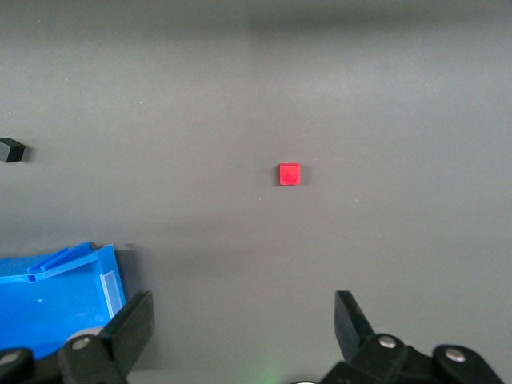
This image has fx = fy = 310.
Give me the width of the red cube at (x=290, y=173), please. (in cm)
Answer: 4.0 centimetres.
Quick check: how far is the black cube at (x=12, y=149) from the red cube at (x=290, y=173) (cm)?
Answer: 53.2 centimetres.
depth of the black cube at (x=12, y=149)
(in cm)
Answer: 58.7 centimetres.
